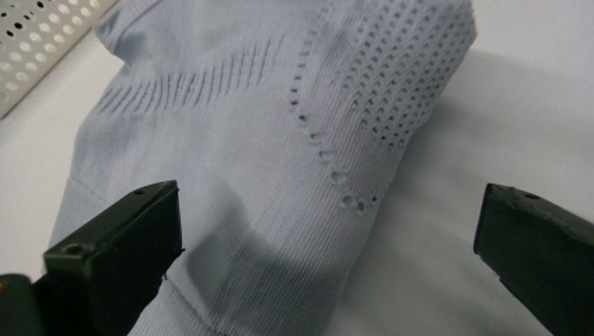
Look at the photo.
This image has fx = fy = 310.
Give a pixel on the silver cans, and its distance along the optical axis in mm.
not in view
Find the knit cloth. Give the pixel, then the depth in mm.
(280, 140), 89 mm
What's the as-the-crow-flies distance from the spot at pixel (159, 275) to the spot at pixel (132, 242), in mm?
16 mm
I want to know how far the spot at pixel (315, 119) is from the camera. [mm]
84 mm
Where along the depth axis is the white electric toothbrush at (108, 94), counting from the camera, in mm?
white electric toothbrush not visible
